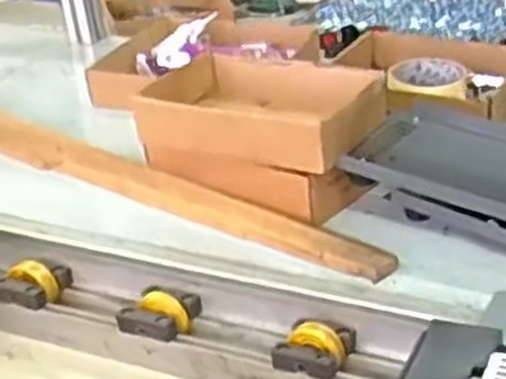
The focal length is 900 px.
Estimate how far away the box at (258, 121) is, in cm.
88.3
